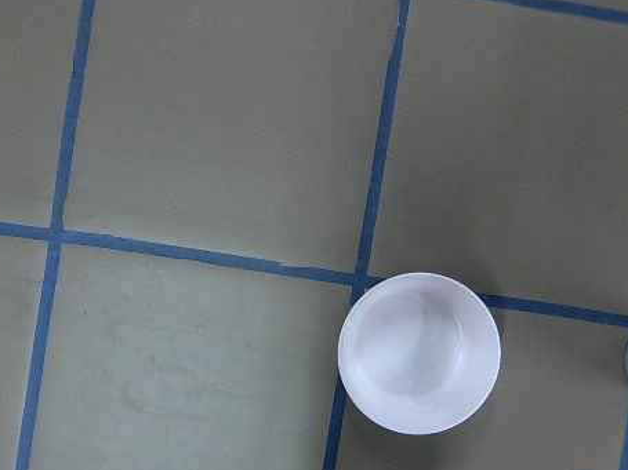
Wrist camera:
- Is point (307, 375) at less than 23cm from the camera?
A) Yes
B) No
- B)
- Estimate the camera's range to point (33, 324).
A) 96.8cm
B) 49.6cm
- B)
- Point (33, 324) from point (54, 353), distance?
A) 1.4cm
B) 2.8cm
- B)
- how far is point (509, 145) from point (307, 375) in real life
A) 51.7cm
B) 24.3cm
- B)
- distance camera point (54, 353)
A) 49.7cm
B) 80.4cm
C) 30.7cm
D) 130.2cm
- A)
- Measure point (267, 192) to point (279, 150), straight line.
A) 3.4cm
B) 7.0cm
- A)
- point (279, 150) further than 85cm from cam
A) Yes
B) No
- B)
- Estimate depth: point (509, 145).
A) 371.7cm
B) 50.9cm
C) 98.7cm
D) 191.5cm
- B)
